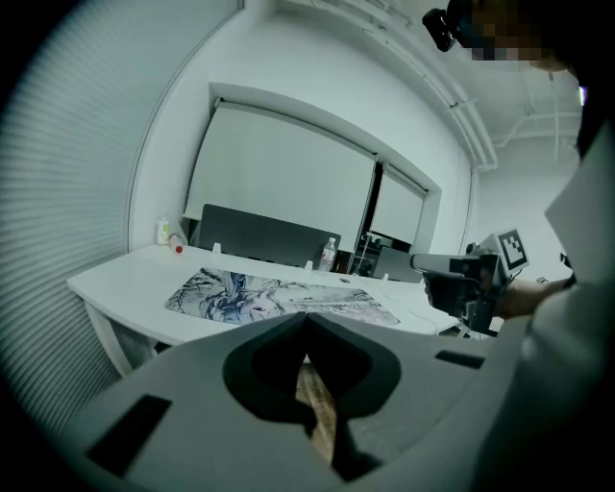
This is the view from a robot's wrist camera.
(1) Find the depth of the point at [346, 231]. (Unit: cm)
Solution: about 110.6 cm
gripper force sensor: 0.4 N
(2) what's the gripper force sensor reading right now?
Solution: the gripper force sensor reads 0.4 N.
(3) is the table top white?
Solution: yes, it's white
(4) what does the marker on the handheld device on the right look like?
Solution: it's a black and white blocky square pattern.
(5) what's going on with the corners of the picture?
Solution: they're dark, like the vignetting you get from a fisheye lens.
